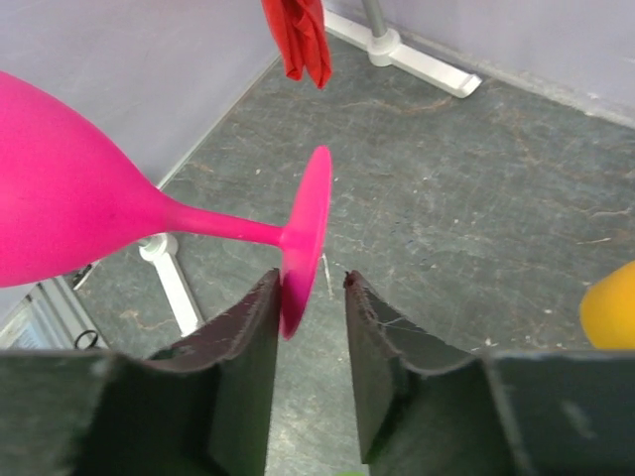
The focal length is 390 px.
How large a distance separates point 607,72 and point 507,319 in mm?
316

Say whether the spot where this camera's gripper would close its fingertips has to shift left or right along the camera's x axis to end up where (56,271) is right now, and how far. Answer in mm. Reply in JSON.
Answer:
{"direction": "left", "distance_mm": 87}

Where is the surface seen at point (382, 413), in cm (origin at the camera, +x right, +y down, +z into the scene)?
(1.1, 2.9, 6.4)

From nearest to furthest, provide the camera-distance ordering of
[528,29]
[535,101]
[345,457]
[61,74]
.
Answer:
1. [345,457]
2. [528,29]
3. [535,101]
4. [61,74]

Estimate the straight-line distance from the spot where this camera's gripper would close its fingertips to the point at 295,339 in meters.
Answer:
0.397

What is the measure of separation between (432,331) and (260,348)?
0.429 m

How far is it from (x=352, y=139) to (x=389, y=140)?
0.197 feet

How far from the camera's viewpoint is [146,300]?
63.5 centimetres

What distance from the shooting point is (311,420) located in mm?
480

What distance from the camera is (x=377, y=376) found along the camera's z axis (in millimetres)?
69

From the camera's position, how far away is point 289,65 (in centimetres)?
43.6

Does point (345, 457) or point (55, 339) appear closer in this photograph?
point (345, 457)

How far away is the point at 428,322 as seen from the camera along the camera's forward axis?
479 mm

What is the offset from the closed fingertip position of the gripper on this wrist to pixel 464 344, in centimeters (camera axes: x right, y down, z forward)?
(17.6, 10.8, 30.6)

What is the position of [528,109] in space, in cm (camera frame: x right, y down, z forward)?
(29.7, -18.3, 54.1)

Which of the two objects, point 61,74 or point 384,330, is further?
point 61,74

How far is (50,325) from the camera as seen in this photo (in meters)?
0.681

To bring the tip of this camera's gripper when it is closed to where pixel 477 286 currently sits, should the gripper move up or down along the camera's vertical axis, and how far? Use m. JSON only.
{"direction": "down", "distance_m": 0.041}

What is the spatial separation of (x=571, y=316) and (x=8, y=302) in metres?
0.907

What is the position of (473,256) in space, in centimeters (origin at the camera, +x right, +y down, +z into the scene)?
(19.9, 2.2, 49.1)

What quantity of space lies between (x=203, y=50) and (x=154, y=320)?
1.623ft

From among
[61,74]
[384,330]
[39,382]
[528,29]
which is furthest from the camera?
[61,74]

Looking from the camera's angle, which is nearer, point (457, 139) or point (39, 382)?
point (39, 382)

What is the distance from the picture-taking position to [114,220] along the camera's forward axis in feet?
0.426

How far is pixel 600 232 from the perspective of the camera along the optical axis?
17.83 inches

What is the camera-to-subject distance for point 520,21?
18.96 inches

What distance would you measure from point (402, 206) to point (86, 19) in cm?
53.9
